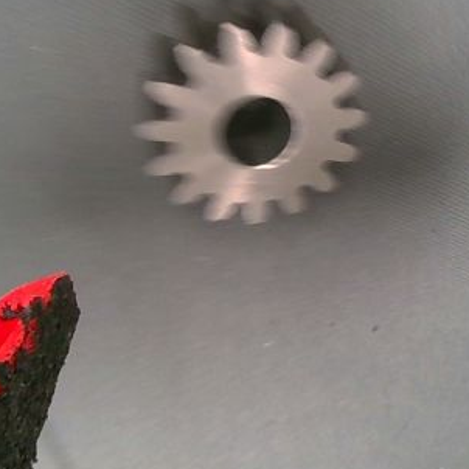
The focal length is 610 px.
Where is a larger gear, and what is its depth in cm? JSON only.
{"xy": [250, 72], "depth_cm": 10.2}
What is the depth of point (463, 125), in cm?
14.9
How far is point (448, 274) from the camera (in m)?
0.174
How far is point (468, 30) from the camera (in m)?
0.136
